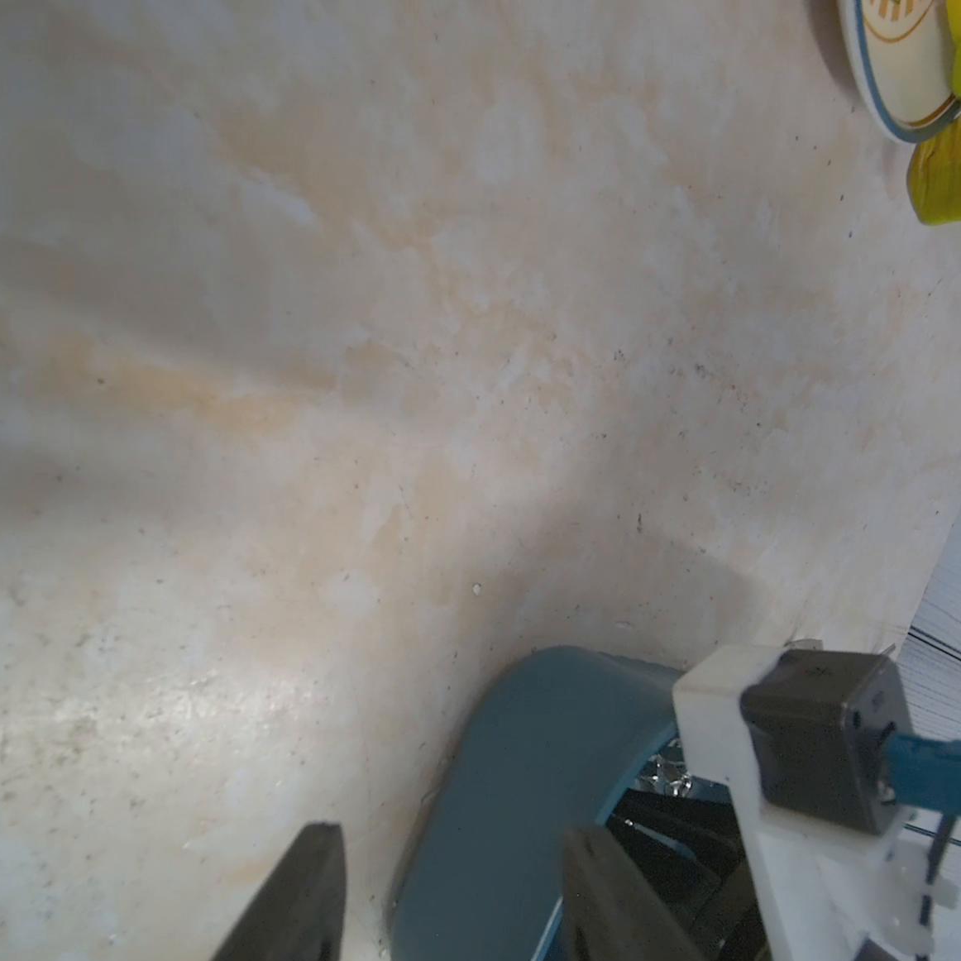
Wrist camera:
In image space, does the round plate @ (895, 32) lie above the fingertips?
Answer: yes
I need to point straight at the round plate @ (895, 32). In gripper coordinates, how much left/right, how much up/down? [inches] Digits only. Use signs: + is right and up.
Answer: (7.5, 6.0)
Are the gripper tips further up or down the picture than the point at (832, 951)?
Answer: up
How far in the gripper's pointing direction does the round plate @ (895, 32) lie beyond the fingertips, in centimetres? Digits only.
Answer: 22.6
